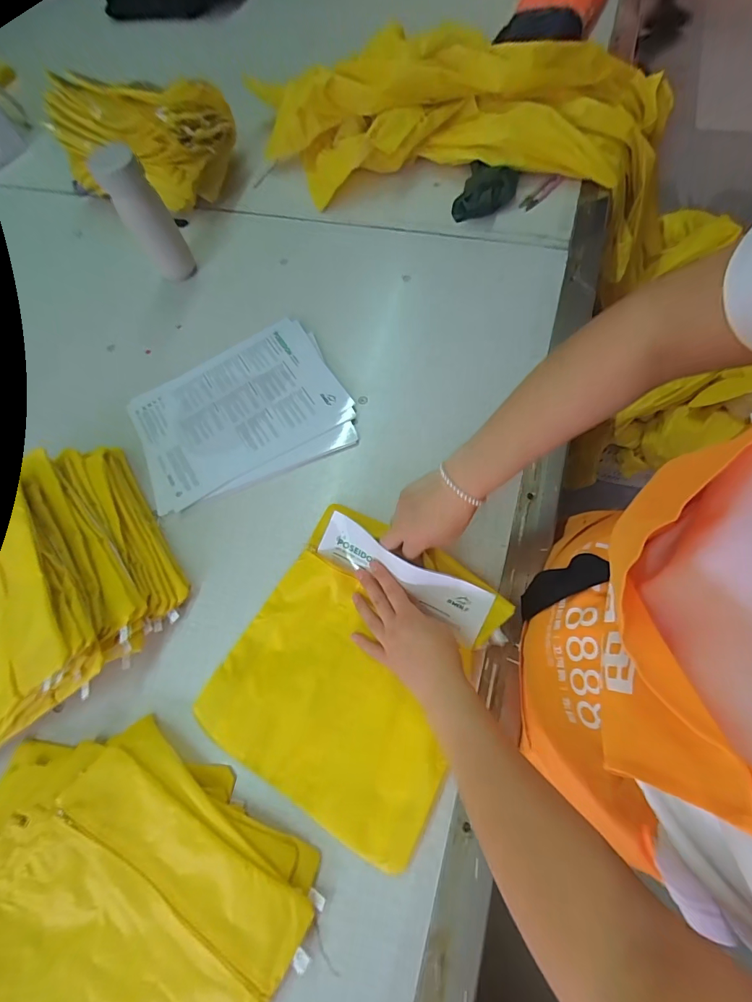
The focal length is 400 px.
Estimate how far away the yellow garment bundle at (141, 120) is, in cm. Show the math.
Edge pixels: (48, 124), (236, 126)
Real span ≈ 34.4 cm
Span in the image = √((236 - 48)² + (126 - 124)²) = 188 px
Distance = focal length × real span / span in the image = 400 × 34.4 / 188 = 73.2 cm
